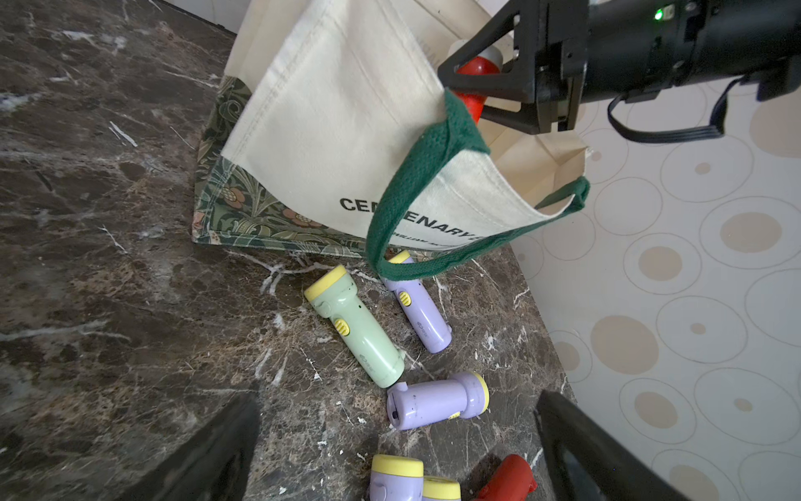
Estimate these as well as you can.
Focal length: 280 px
- Gripper needs to go left or right to reach the bagged pale green flashlight at (332, 296)?
A) left B) right
- A
- would 0.08 meters of forward travel leave the gripper short of the bagged pale green flashlight at (332, 296)
A) Yes B) No
- A
